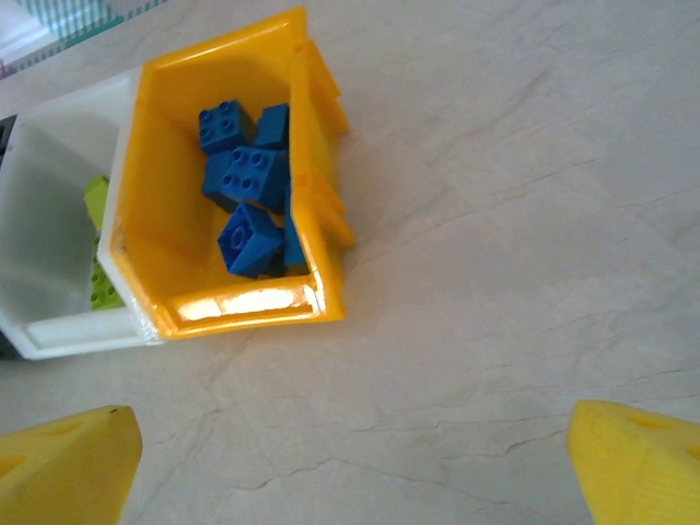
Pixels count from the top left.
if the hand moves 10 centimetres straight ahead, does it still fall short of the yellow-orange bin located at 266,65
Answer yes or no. Yes
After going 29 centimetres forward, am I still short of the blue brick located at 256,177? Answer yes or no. No
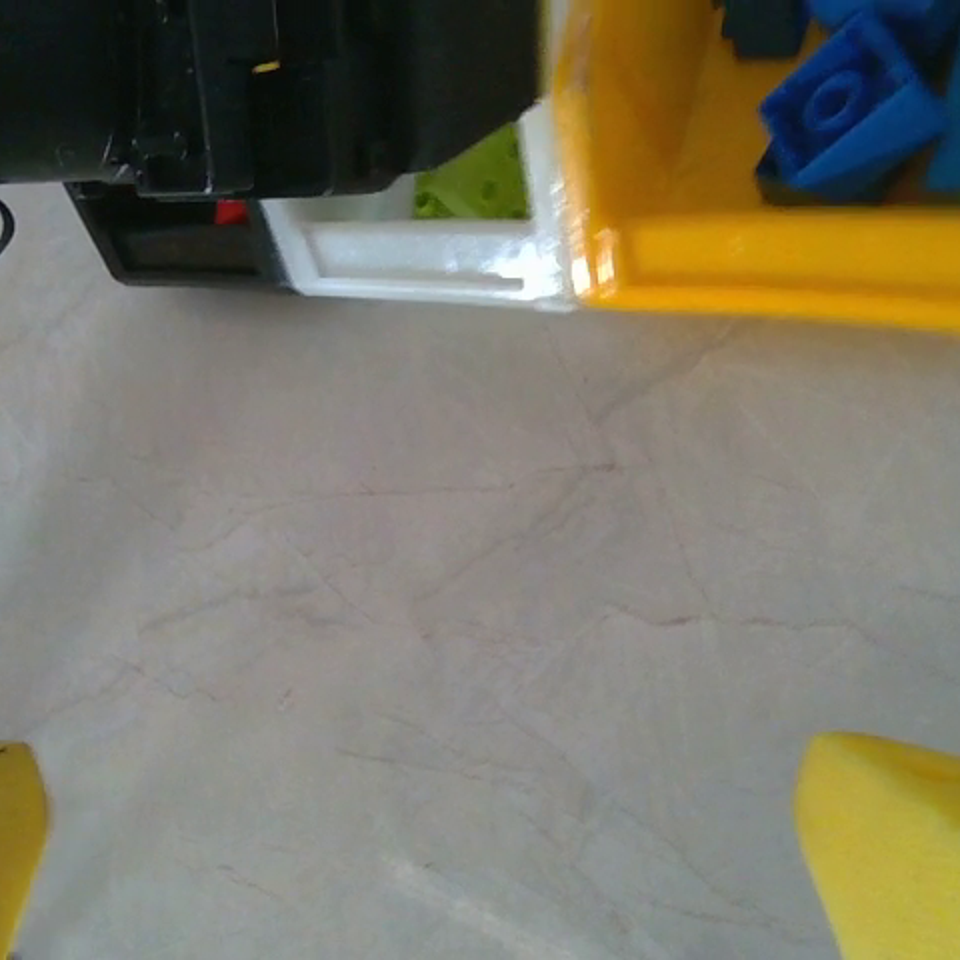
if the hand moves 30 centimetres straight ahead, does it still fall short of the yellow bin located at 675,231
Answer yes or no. No
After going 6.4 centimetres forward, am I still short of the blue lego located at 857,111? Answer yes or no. Yes
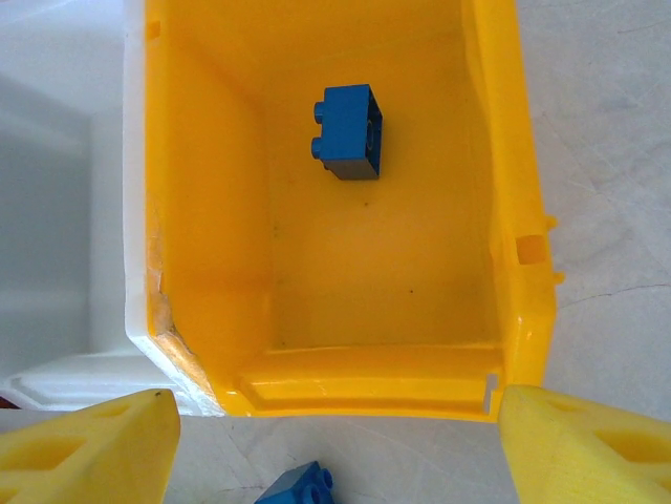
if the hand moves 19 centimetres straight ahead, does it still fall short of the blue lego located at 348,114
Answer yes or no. No
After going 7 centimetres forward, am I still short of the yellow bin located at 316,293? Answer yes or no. Yes
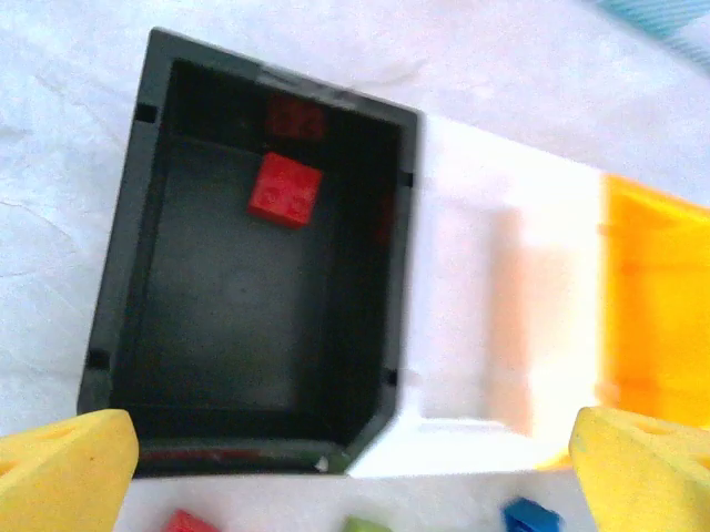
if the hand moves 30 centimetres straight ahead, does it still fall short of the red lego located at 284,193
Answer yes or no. No
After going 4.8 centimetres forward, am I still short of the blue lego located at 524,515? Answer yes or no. Yes
